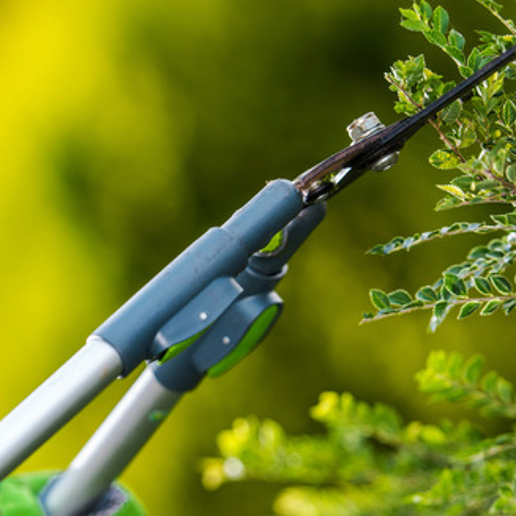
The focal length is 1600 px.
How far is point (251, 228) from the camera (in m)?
0.69
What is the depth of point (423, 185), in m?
1.11
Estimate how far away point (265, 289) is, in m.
0.73
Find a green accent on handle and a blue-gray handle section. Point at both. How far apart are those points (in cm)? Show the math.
Green accent on handle: at (246, 341), depth ≈ 72.3 cm
Blue-gray handle section: at (199, 270), depth ≈ 68.5 cm
Gap in the image plane ≈ 3.8 cm
Depth gap = 72.3 − 68.5 = 3.8 cm
Distance = √(gap in the image plane² + depth gap²) = √(3.8² + 3.8²) = 5.4 cm
